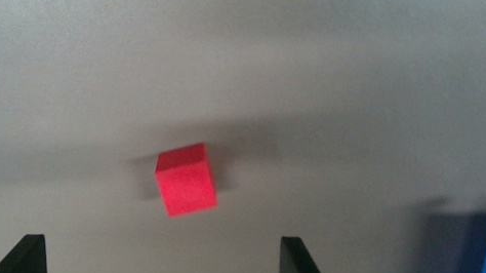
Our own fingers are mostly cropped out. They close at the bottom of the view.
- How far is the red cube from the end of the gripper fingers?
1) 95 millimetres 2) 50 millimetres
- 1)
